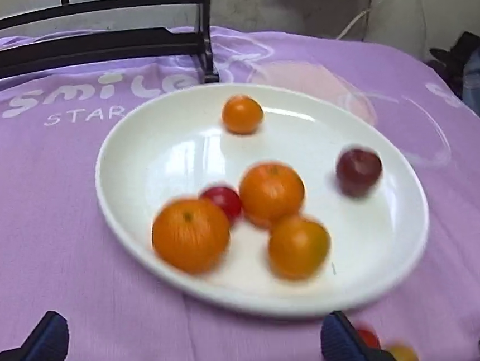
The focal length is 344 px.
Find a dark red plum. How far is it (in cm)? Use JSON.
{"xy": [359, 170], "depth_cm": 23.8}
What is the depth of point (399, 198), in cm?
24.6
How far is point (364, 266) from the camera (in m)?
0.21
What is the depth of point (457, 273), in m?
0.22
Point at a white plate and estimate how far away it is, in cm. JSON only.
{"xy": [143, 147], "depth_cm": 28.3}
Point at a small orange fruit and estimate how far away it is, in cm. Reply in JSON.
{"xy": [242, 114], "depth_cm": 29.9}
